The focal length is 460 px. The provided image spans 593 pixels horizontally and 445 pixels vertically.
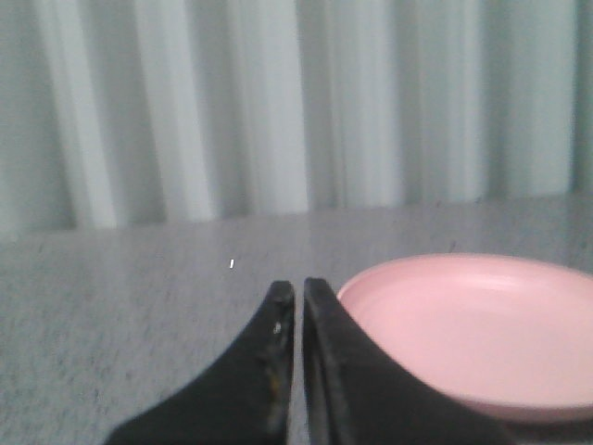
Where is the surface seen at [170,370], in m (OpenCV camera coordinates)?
(-0.085, 0.111, 0.308)

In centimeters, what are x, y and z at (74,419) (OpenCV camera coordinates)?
(-12.9, 12.4, 26.7)

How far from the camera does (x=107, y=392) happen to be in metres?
0.290

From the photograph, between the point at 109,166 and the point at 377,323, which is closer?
the point at 377,323

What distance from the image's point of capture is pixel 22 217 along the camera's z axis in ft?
2.285

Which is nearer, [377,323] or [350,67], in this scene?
[377,323]

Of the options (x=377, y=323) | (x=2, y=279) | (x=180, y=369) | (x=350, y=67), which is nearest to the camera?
(x=180, y=369)

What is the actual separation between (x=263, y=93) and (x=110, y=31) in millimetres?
224

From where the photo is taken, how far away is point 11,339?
1.183 ft

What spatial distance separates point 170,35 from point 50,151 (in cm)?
24.9

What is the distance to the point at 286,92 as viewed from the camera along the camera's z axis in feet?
2.187

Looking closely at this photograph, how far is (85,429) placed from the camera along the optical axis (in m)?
0.258

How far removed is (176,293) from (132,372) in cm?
12.1

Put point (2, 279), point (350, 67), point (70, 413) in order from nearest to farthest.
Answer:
point (70, 413) → point (2, 279) → point (350, 67)

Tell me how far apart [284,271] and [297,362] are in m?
0.354

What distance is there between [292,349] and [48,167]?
2.331ft

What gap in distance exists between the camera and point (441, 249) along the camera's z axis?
1.604 feet

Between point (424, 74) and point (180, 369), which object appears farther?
point (424, 74)

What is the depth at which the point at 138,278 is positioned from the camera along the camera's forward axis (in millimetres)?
466

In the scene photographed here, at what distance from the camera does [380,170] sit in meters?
0.711

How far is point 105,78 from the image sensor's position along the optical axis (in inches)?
25.73

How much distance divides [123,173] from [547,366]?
599 mm

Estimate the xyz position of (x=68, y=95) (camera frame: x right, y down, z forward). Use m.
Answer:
(-0.327, -0.156, 0.659)
